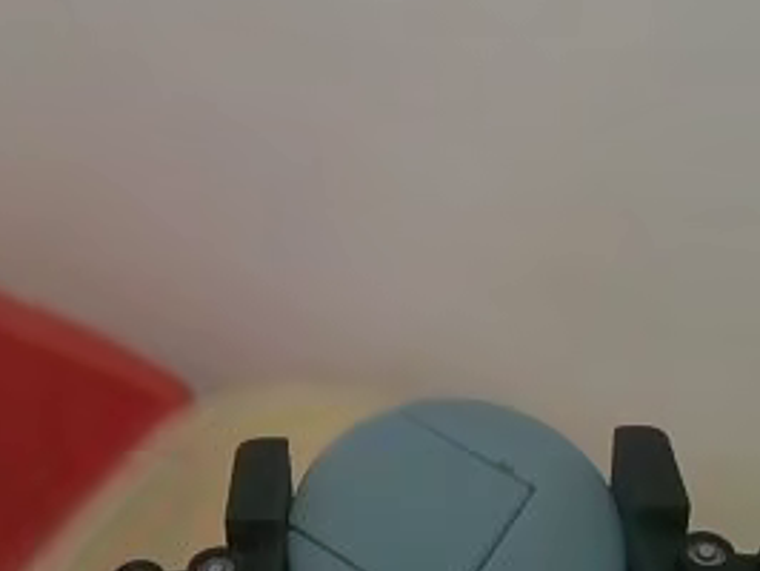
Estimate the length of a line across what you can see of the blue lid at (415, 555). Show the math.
Physical size ≈ 4.6 cm
Edge pixels: (289, 560), (621, 547)
Size in pixels = √((621 - 289)² + (560 - 547)²) = 332 px
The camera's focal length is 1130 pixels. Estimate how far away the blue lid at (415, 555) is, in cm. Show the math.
Depth = focal length × physical size / size in pixels = 1130 × 4.6 / 332 = 15.7 cm
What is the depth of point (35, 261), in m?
0.47
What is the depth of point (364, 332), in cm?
42.2
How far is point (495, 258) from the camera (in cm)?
38.4
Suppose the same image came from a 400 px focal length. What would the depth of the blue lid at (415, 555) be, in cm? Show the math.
Depth = focal length × physical size / size in pixels = 400 × 4.6 / 332 = 5.5 cm
